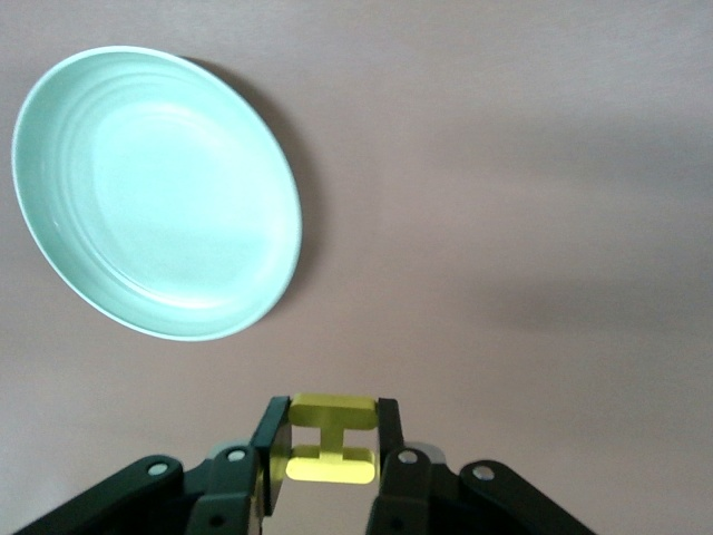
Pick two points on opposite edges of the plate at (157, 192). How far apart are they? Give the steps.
Physical size ~ 19.8 cm
Opposite edges: (42, 78), (271, 307)
Size in pixels = sqrt((271 - 42)**2 + (307 - 78)**2) = 324 px
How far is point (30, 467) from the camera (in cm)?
45.6
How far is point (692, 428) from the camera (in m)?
0.339
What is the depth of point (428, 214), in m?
0.294
